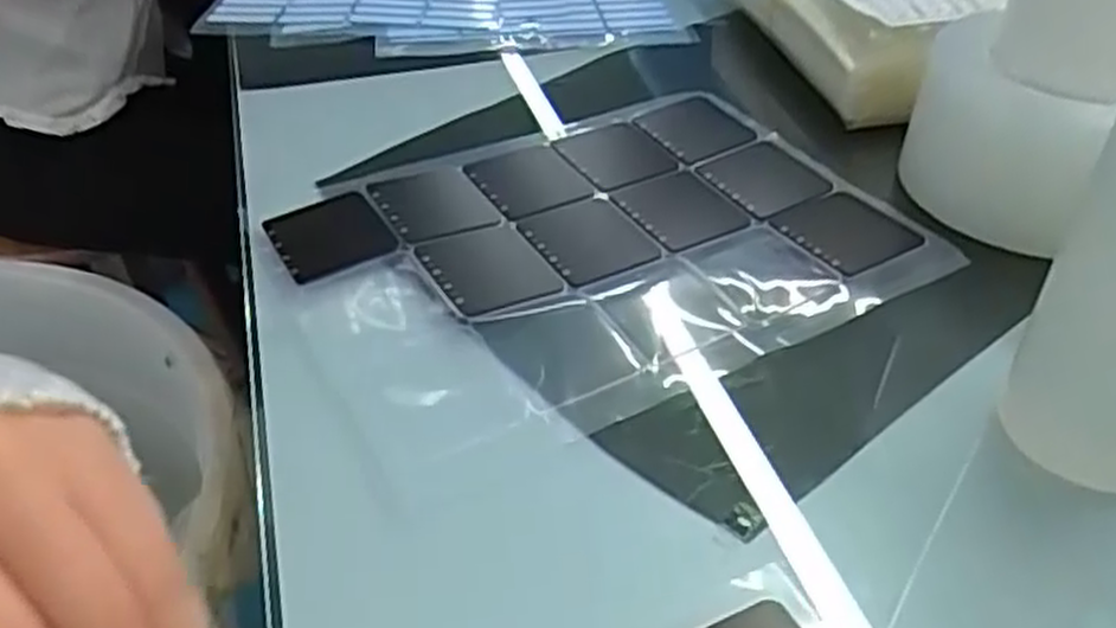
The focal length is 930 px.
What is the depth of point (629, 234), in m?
0.425
